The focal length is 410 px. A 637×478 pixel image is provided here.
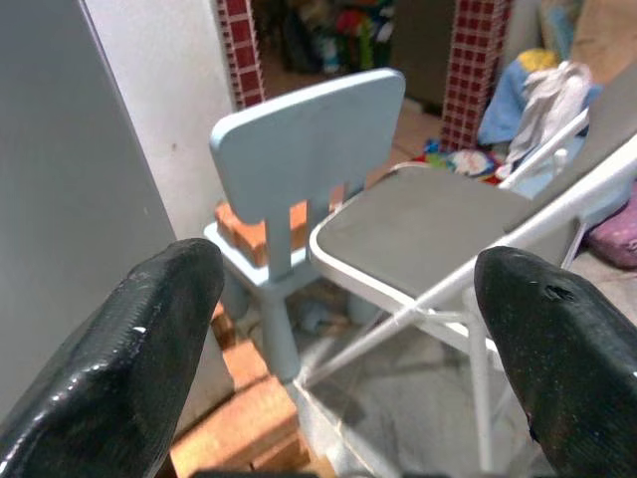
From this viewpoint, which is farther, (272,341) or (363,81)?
(272,341)

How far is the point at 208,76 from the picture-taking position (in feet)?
2.83

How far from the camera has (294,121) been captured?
0.62m

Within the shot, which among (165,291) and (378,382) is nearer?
(165,291)

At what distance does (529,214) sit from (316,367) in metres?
0.72

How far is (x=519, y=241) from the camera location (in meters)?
0.42

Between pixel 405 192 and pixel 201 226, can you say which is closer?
pixel 405 192

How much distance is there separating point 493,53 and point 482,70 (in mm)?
60

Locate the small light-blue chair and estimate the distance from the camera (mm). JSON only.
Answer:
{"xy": [304, 159], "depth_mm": 683}

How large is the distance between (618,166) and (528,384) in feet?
1.14

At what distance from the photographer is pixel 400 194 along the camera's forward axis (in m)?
0.81

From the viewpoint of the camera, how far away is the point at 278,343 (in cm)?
94.4

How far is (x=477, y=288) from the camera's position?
10.2 centimetres

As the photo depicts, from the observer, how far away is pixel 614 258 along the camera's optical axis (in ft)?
3.75

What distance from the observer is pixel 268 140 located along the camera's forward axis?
0.61m

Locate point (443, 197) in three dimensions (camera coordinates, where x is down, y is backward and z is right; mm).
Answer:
(-85, -789, 242)

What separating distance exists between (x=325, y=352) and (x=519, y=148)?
38.91 inches

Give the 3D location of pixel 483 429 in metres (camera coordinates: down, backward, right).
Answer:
(0.288, -0.605, 0.247)
